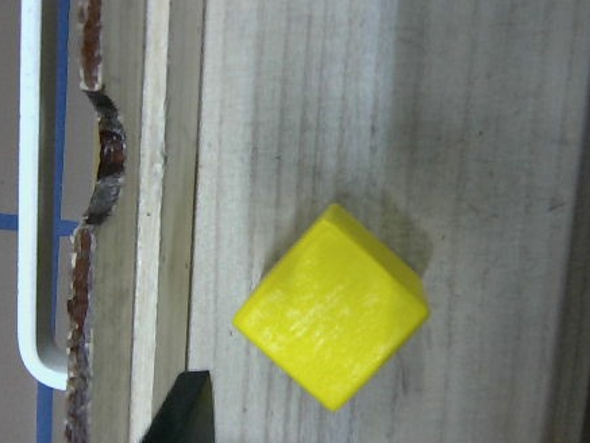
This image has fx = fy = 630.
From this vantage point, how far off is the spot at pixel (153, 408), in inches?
I'd say 9.3 in.
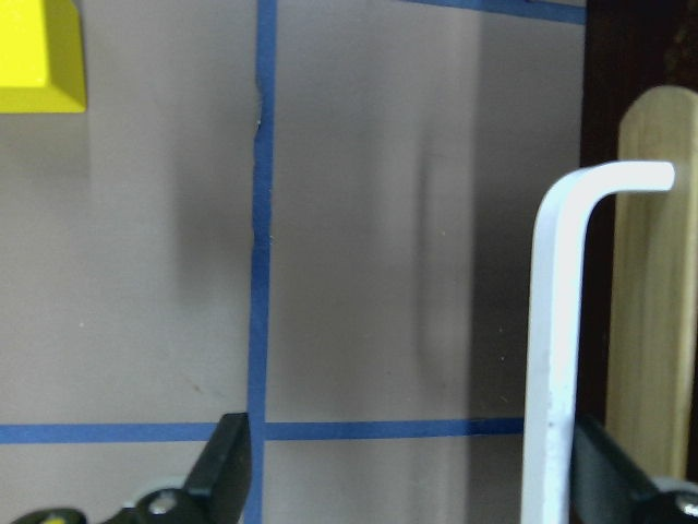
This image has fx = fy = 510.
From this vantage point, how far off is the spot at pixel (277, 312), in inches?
I'd say 10.5 in.
